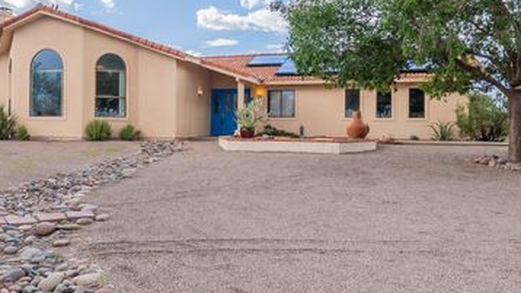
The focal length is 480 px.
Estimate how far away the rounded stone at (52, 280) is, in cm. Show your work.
Edges: (39, 289), (64, 273)
Physical size ≈ 23.3 cm
Size in pixels = √((64 − 39)² + (289 − 273)²) = 30 px
Distance = focal length × physical size ÷ size in pixels = 480 × 23.3 ÷ 30 = 372.8 cm
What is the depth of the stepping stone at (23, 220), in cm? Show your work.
Edges: (5, 219), (37, 220)
Physical size ≈ 38.7 cm
Size in pixels = √((37 − 5)² + (220 − 219)²) = 32 px
Distance = focal length × physical size ÷ size in pixels = 480 × 38.7 ÷ 32 = 580.5 cm
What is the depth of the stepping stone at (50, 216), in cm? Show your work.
Edges: (36, 216), (66, 216)
Physical size ≈ 38.1 cm
Size in pixels = 66 − 36 = 30 px
Distance = focal length × physical size ÷ size in pixels = 480 × 38.1 ÷ 30 = 609.6 cm
